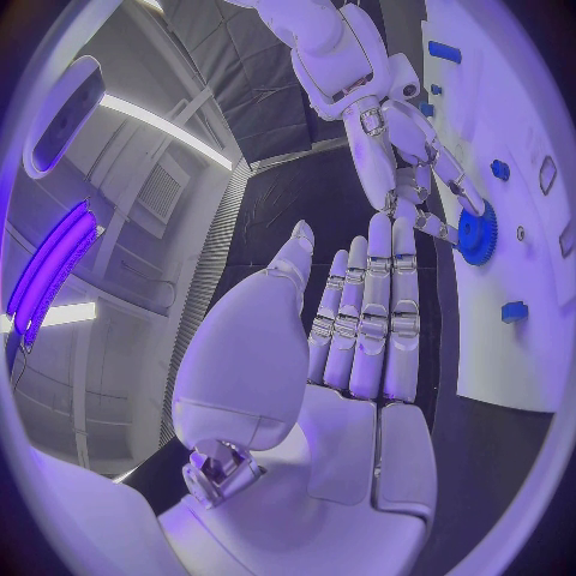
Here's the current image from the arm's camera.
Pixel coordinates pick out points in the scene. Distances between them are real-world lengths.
Going straight from the point at x=321, y=124 to the point at x=167, y=283 covers 198 centimetres.
Comparing the point at x=321, y=124 with the point at x=221, y=135, the object at greater depth is the point at x=221, y=135.
Ranking the point at x=289, y=124 and the point at x=159, y=169 by depth, the farther comes out as the point at x=159, y=169.
The distance between the camera and the point at x=262, y=204 comes out to 120 centimetres.
In this image, the depth of the point at x=167, y=283 is roughly 154 centimetres.
As far as I can tell, the point at x=297, y=112 is 93 centimetres from the camera.
